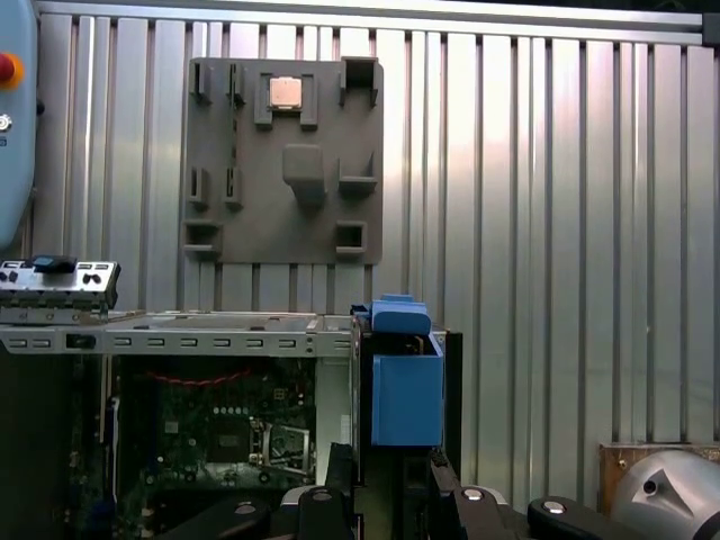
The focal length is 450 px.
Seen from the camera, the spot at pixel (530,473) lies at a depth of 0.483 m.
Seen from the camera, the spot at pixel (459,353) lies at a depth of 0.310 m.
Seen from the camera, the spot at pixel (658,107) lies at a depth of 0.500 m.
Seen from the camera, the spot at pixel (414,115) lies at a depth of 0.485 m.
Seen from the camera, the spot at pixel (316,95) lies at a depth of 0.464 m.
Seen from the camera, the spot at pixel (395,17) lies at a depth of 0.488 m.
